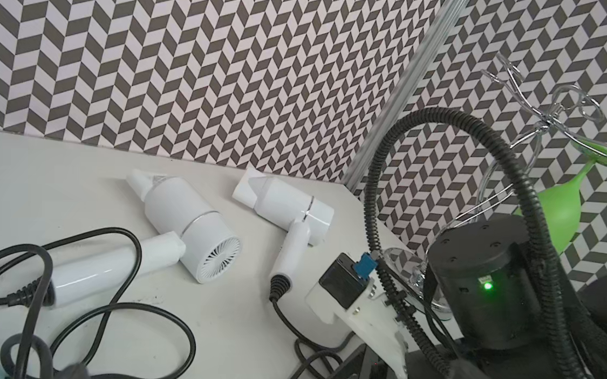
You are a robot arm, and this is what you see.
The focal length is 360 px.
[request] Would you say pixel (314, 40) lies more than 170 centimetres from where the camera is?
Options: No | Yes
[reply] No
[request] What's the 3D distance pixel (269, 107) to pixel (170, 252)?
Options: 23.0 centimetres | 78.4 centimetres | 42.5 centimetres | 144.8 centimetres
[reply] 42.5 centimetres
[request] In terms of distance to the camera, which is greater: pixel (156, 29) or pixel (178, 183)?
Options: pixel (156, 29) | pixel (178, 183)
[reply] pixel (156, 29)
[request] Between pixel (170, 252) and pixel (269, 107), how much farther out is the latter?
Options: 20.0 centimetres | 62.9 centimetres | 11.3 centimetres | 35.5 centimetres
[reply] 35.5 centimetres
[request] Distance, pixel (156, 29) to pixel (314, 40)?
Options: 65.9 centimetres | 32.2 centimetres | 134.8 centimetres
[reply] 32.2 centimetres
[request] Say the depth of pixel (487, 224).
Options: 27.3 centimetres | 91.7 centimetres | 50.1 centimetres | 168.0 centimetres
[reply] 27.3 centimetres
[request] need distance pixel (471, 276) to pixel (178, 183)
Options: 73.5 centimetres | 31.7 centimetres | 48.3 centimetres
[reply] 31.7 centimetres
